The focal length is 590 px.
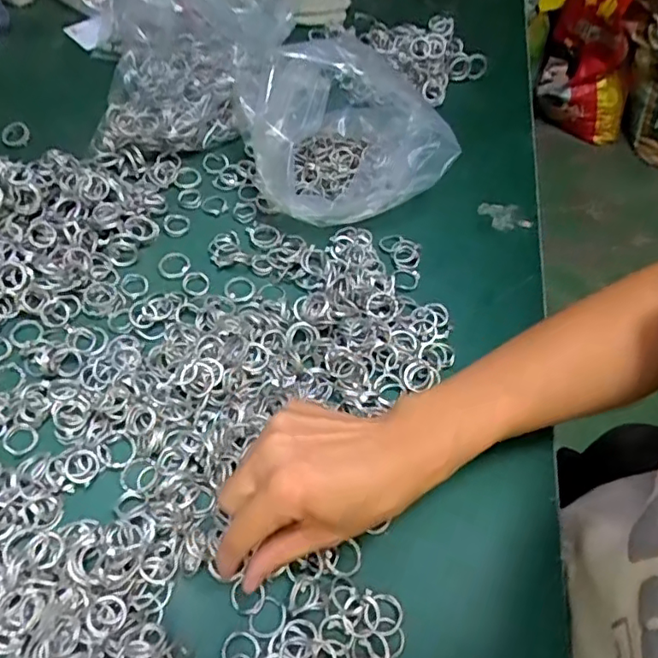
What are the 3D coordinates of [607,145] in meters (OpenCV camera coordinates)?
(0.850, -0.560, 1.810)

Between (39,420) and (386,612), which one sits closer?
(386,612)

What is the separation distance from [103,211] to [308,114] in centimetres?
18.2

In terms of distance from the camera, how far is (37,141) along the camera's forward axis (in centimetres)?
53.3

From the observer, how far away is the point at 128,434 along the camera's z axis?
0.372 metres

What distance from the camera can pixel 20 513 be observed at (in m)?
0.344

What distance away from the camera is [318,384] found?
0.388 meters

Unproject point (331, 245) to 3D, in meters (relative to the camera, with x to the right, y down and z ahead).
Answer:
(0.002, -0.067, 0.479)

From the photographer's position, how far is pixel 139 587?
0.331 m

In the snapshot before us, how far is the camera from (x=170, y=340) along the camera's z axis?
405mm

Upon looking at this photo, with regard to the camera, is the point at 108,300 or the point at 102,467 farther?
the point at 108,300

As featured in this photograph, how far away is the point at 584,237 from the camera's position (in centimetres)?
149.8

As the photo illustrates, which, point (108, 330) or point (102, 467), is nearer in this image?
point (102, 467)

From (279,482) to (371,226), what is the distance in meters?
0.259

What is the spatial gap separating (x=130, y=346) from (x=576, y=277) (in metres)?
1.263

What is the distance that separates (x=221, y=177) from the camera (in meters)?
0.517

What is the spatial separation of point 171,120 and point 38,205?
13.1 centimetres

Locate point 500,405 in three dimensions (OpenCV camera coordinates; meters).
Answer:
(0.097, 0.043, 0.337)

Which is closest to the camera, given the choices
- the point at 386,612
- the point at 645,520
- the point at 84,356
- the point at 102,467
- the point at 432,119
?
the point at 645,520

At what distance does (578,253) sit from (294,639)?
133.1 cm

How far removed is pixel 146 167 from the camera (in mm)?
510

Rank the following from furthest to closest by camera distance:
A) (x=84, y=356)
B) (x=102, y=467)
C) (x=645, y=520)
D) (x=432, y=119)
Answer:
1. (x=432, y=119)
2. (x=84, y=356)
3. (x=102, y=467)
4. (x=645, y=520)

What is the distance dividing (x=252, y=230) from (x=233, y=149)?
10.0 cm
